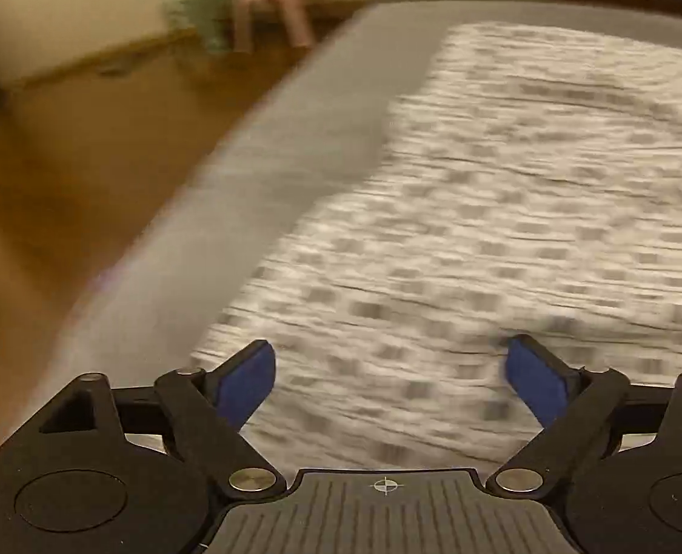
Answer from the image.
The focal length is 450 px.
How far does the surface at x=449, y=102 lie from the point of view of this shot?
Looks like 28.5 centimetres.
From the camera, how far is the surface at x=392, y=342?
Looks like 18.0 centimetres.
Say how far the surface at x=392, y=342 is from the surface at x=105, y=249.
Somewhere around 127.9 centimetres.
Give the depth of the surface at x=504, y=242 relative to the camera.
Estimated at 19.3 centimetres.
